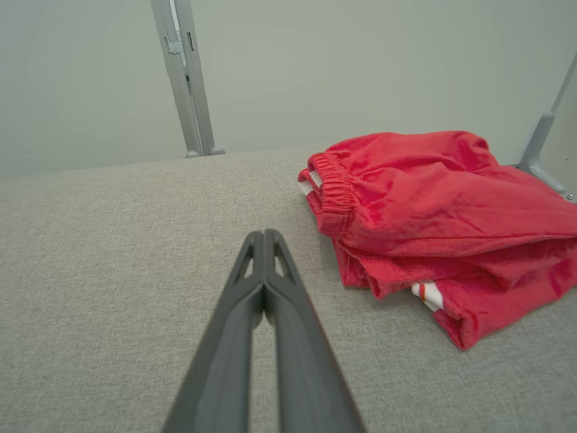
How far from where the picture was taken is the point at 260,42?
555 millimetres

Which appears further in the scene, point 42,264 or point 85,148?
point 85,148

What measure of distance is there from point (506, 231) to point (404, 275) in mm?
64

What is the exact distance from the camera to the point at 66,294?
0.208m

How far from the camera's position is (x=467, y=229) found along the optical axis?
187mm

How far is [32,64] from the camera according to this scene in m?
0.474

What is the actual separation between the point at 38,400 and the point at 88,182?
280 millimetres

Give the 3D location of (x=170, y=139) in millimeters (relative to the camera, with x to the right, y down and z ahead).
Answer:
(-259, -168, 617)

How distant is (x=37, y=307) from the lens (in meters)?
0.200

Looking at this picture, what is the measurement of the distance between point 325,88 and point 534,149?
0.707 metres

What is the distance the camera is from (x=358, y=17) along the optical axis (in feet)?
1.896

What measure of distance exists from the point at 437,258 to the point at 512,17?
2.507ft

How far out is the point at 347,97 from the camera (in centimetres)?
66.3

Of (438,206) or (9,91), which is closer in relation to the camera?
(438,206)

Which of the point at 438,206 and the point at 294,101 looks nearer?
the point at 438,206

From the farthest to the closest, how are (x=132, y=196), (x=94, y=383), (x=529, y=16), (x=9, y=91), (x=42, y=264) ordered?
1. (x=529, y=16)
2. (x=9, y=91)
3. (x=132, y=196)
4. (x=42, y=264)
5. (x=94, y=383)

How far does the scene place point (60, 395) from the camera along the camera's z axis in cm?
15.6

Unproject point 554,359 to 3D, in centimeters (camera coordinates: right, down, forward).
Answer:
(16.1, 8.7, 18.9)

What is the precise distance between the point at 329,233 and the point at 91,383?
17.6 cm

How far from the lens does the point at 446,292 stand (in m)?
0.196

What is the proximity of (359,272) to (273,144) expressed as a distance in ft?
1.728

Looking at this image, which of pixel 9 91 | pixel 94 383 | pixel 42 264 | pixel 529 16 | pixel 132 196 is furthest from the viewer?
pixel 529 16

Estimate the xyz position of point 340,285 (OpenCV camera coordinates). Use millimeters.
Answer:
(38, 51, 222)
